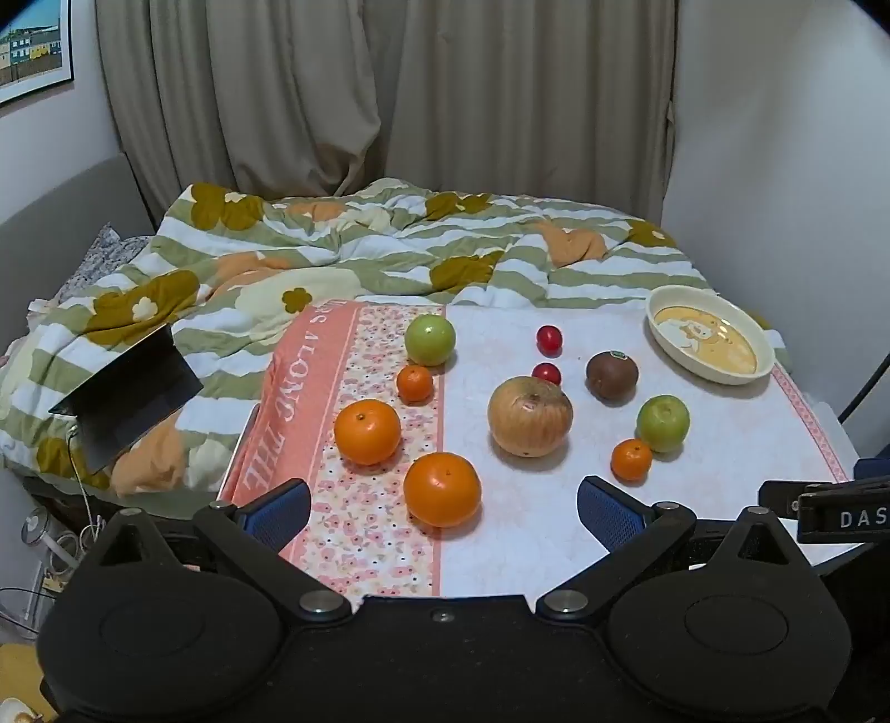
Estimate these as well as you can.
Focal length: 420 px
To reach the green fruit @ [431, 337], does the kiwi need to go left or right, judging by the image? left
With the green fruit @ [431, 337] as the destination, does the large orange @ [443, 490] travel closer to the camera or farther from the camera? farther
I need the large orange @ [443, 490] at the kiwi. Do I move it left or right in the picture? right
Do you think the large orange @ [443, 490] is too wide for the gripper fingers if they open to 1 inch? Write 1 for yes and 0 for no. 1
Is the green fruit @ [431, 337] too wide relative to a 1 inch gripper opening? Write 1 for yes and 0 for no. 1
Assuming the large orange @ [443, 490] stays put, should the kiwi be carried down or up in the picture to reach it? down
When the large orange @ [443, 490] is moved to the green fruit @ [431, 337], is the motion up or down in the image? up
